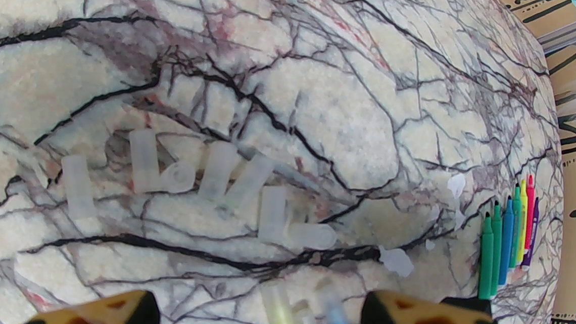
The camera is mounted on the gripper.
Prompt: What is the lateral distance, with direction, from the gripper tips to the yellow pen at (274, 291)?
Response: 1.7 cm to the right

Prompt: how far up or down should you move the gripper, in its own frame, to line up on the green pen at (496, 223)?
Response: 14.6 cm down

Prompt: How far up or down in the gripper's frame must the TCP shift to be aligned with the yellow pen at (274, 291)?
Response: 10.0 cm down

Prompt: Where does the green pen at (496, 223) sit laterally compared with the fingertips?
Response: 29.0 cm to the right

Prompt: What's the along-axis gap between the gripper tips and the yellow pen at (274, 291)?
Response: 7.8 cm

